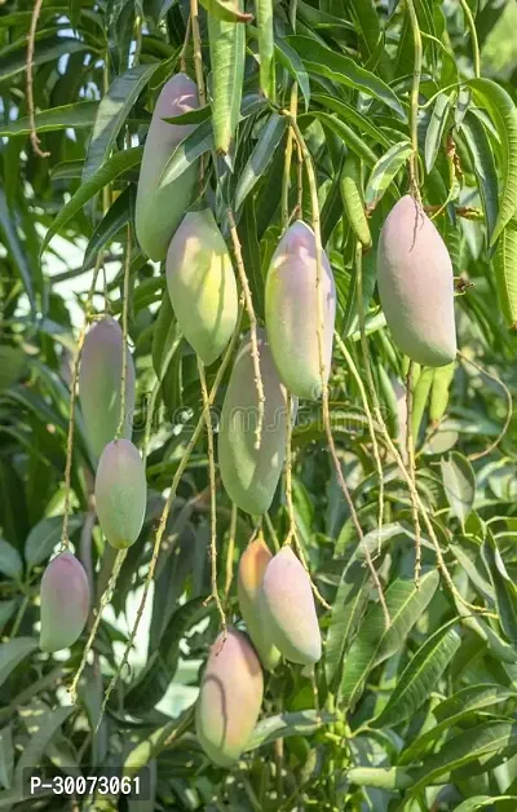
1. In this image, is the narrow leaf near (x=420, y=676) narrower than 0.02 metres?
No
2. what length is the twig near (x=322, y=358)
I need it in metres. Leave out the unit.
0.36
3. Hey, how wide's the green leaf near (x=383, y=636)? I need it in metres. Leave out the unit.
0.04
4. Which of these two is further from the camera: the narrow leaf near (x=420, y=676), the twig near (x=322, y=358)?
narrow leaf
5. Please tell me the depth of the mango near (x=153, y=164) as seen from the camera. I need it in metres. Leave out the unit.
1.24
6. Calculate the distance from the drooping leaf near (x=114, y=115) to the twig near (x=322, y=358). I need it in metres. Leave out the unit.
0.30
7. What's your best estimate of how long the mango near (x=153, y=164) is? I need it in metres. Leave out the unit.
0.13
